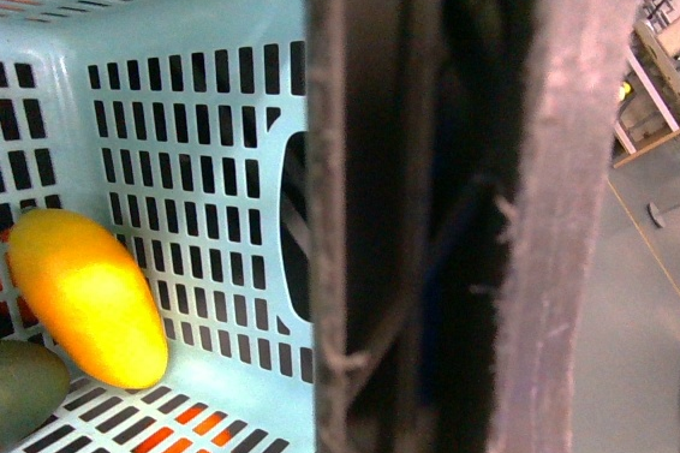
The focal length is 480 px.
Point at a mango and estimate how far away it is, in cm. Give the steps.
Location: (87, 294)
Edge pixels: (29, 211), (154, 384)
Size in the image = √((154 − 29)² + (384 − 211)²) = 213 px
Physical size ≈ 12.2 cm
Depth = focal length × physical size / size in the image = 480 × 12.2 / 213 = 27.5 cm
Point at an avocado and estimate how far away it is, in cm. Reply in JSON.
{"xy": [27, 386], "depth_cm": 25.1}
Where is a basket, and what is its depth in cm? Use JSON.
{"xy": [179, 132], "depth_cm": 26.1}
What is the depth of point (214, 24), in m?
0.23
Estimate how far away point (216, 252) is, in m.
0.28
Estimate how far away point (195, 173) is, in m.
0.27
